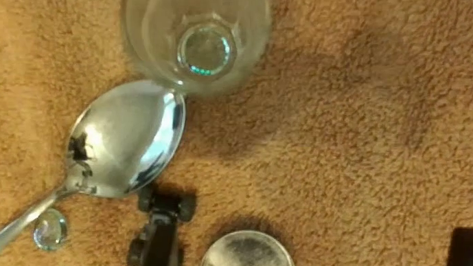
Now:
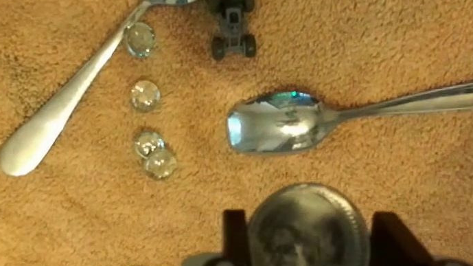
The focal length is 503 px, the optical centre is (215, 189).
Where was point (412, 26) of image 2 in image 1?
out of view
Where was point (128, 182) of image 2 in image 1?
out of view
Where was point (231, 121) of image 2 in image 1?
out of view
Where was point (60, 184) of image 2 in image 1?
out of view
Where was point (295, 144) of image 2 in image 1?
out of view
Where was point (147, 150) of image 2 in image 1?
out of view
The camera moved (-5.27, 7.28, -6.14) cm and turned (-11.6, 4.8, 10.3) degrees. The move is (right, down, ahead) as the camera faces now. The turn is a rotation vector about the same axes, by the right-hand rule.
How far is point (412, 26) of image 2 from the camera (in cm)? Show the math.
In image 1: out of view, so can't triangulate
Depth ≈ 29.8 cm
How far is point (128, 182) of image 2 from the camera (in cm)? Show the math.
In image 1: out of view, so can't triangulate
Depth ≈ 31.1 cm
